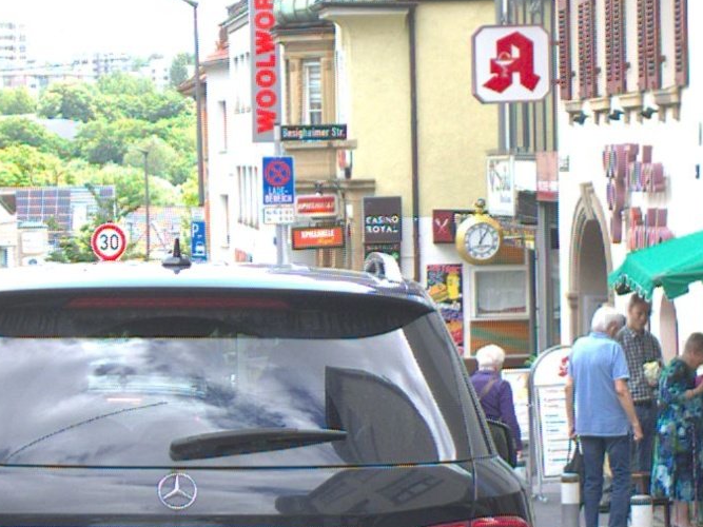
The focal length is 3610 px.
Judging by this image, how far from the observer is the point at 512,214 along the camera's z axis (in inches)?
2134

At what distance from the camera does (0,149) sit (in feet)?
104

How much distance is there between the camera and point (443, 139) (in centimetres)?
6445

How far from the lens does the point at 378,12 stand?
63.9 m

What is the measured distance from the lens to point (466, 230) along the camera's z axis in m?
64.5

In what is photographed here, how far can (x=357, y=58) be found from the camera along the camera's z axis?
67520 millimetres

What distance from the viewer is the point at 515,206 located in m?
63.7

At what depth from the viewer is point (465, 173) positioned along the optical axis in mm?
64487

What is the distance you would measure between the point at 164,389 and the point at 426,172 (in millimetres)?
56255

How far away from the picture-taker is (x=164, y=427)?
8.14 metres

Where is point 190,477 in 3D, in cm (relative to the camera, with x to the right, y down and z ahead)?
(-36, 48, 813)

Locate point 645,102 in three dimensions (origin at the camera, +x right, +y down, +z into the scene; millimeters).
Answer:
(2726, -1483, 33844)

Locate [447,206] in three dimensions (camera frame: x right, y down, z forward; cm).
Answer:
(171, -101, 6447)
